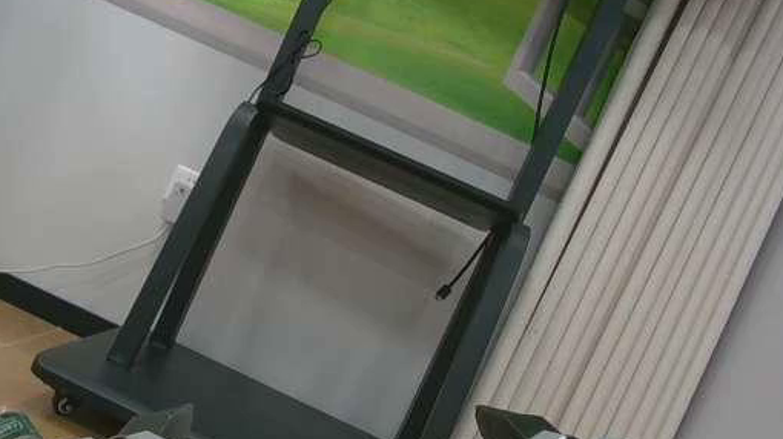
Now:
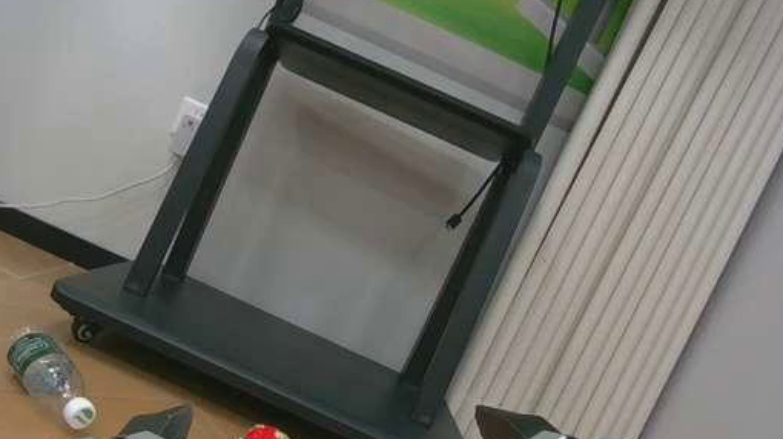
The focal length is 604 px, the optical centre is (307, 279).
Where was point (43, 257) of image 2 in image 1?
[30, 322]
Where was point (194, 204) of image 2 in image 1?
[183, 272]
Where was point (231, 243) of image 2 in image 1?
[220, 309]
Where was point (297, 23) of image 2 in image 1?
[286, 98]
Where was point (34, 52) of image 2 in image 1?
[30, 120]
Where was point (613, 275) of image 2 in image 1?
[606, 347]
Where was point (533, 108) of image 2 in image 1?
[522, 180]
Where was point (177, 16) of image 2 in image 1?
[171, 87]
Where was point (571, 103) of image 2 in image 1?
[560, 174]
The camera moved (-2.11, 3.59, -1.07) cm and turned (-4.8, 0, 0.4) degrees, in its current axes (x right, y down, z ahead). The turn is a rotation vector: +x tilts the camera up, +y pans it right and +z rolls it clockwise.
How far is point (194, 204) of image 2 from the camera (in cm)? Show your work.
Same point in image 1: (183, 272)
Lens distortion: small
Corrected for the turn = (183, 272) rotated by (4.8, 0, -0.4) degrees = (182, 222)
Shift in y = 222 - 204 = 18 px
Pixels from centre = 222 - 279 = -57 px
Depth = (focal length * move down - pixels from centre * move ahead) / shift = (604 * 3.59 - (-57) * (-1.07)) / 18 = (2168.36 - 60.99) / 18 = 2107.37 / 18 = 117.1 cm
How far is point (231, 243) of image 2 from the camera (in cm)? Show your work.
Same point in image 1: (220, 309)
Lens distortion: small
Corrected for the turn = (220, 309) rotated by (4.8, 0, -0.4) degrees = (220, 259)
Shift in y = 259 - 243 = 16 px
Pixels from centre = 259 - 279 = -20 px
Depth = (focal length * move down - pixels from centre * move ahead) / shift = (604 * 3.59 - (-20) * (-1.07)) / 16 = (2168.36 - 21.4) / 16 = 2146.96 / 16 = 134.2 cm
